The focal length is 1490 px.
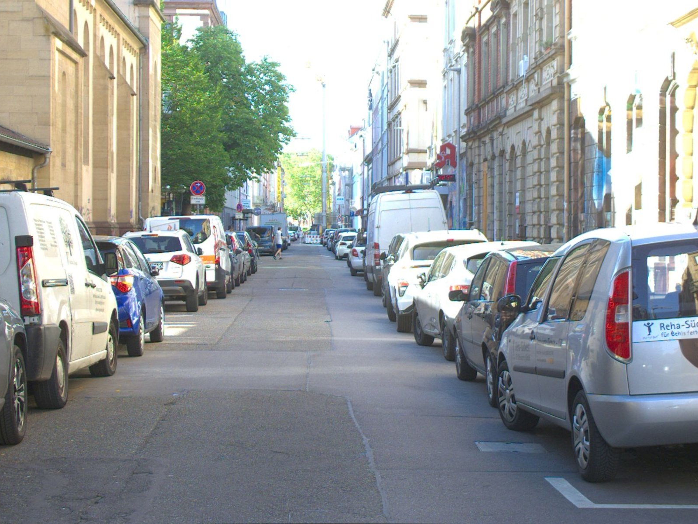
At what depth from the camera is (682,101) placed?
24005 mm

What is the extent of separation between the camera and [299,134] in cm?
7825

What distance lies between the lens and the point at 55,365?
41.0 ft

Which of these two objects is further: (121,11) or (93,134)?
(121,11)

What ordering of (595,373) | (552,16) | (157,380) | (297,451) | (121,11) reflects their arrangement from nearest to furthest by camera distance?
(595,373) → (297,451) → (157,380) → (552,16) → (121,11)

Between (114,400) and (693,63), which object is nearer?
(114,400)

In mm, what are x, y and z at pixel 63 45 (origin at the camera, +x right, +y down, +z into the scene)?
(-7080, -5338, 36924)

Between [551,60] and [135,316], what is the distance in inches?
756

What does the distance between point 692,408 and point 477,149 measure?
44857 millimetres

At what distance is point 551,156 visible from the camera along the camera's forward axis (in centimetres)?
3495

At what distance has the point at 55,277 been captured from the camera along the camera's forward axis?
499 inches

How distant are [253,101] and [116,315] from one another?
63430mm

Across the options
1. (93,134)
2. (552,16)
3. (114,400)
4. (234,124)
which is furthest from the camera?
(234,124)

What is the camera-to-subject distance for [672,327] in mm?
9142

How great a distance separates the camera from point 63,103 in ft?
121

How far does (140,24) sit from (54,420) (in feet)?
138

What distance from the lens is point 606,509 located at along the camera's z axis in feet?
29.4

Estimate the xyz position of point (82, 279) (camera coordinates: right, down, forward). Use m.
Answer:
(-2.46, 0.16, 13.74)

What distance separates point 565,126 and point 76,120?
13.8 metres

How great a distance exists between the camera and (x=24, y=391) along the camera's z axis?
35.2ft

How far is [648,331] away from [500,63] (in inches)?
1549

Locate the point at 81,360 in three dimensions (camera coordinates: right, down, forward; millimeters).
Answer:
(-2455, 893, 13687)
